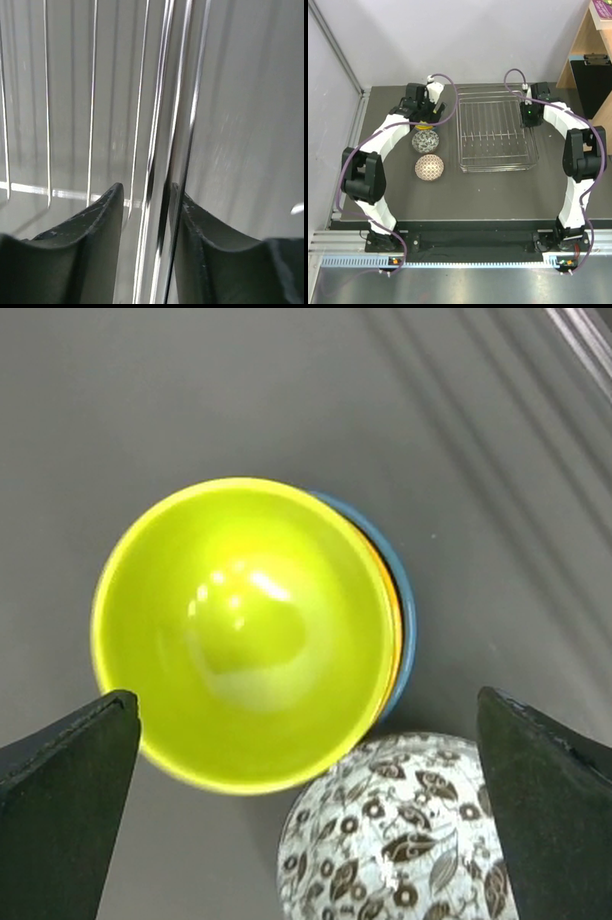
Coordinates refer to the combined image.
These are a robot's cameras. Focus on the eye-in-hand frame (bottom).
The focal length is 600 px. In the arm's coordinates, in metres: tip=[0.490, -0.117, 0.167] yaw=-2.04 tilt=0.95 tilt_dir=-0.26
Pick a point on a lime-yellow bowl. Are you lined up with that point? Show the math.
Lime-yellow bowl: at (247, 635)
Going straight down, the gripper lands at: (360, 688)
Offset right in the picture ≈ -0.048 m
Offset up in the picture ≈ 0.019 m
Picture right, in the arm's axes = (cos(yaw), sin(yaw)) = (cos(-2.04), sin(-2.04)) = (-0.452, -0.892)
Picture up, in the arm's axes = (-sin(yaw), cos(yaw)) = (0.892, -0.452)
Move = offset right × picture right + offset up × picture up = -0.048 × (-0.452, -0.892) + 0.019 × (0.892, -0.452) = (0.039, 0.034) m
Goal = tip + move = (0.490, -0.117) + (0.039, 0.034) = (0.529, -0.083) m
Length of the move = √(0.039² + 0.034²) = 0.052 m
Lined up (within 0.02 m)? 0.052 ≥ 0.02, so no
